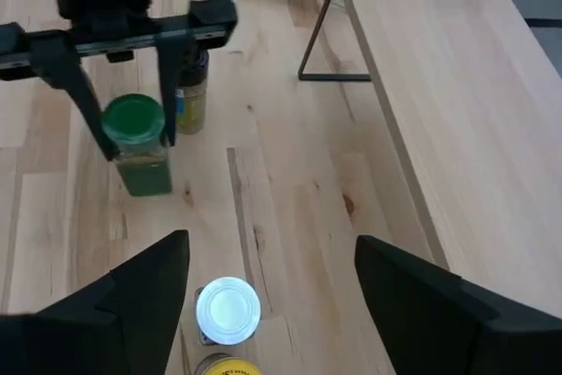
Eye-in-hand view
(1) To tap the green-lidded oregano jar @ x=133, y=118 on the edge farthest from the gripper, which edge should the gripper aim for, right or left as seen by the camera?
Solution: left
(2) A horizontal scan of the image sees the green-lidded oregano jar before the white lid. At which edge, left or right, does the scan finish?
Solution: right
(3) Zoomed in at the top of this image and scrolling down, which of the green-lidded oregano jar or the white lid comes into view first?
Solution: the green-lidded oregano jar
